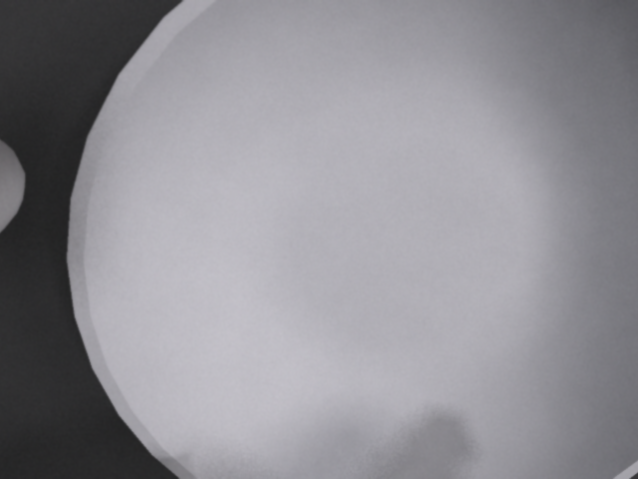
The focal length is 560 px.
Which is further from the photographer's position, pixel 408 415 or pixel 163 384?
pixel 408 415

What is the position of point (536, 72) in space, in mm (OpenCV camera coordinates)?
(46, -36, 118)

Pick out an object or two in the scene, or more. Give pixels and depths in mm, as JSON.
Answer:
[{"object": "bowl", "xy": [423, 236], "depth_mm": 139}]

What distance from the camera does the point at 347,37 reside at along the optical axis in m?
0.11

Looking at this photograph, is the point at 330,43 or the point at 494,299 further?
the point at 494,299

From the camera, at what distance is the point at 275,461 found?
14.2cm

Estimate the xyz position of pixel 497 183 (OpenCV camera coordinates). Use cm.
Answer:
(4.3, -1.4, 13.3)

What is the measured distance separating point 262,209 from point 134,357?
0.143ft

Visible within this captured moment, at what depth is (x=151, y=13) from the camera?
0.408ft

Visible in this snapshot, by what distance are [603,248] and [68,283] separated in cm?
13.5

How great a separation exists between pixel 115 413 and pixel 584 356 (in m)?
0.13

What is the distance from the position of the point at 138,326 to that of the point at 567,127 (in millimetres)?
105

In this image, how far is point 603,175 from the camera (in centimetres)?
12.7

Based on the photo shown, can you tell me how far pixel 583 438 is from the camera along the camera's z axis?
13.8cm

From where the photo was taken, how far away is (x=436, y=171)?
0.13 meters

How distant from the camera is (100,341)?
0.383 feet

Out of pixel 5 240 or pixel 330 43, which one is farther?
pixel 5 240

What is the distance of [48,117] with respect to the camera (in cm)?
13.3
